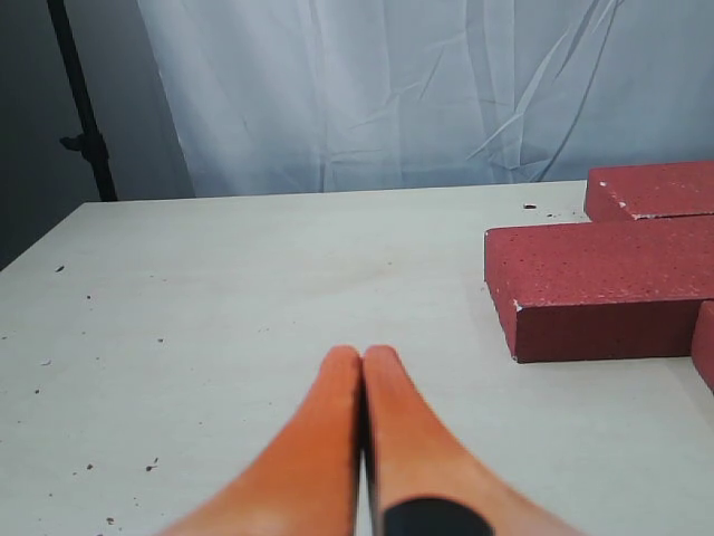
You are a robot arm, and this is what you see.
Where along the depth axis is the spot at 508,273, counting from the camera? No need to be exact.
The spot at 508,273 sits about 17 inches away.
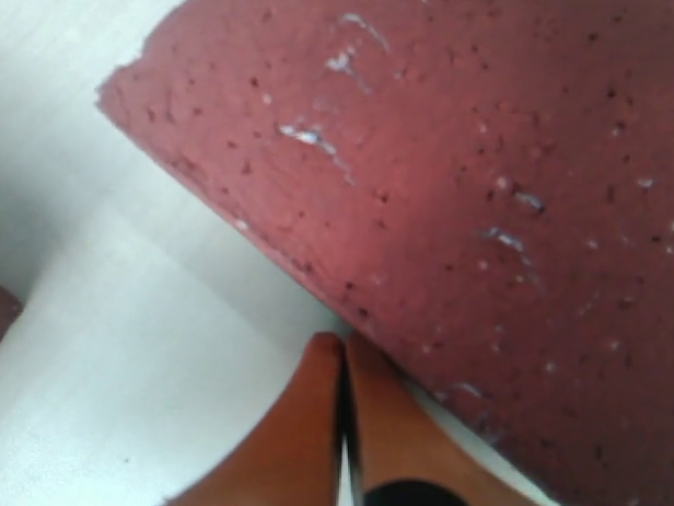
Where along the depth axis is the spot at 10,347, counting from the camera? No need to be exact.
The spot at 10,347 sits about 5 inches away.
